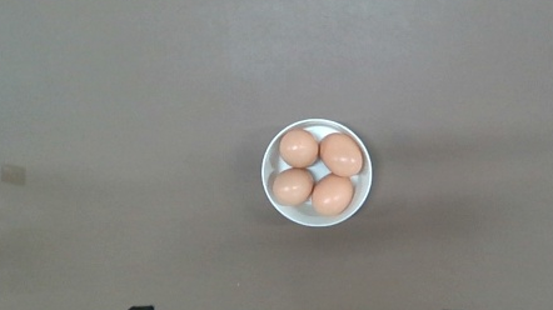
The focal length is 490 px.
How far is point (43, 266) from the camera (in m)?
0.598
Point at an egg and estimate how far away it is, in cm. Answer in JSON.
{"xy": [340, 154], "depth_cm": 51.9}
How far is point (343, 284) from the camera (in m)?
0.589
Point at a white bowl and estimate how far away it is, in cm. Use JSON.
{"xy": [322, 128], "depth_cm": 55.2}
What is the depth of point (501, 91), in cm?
54.9
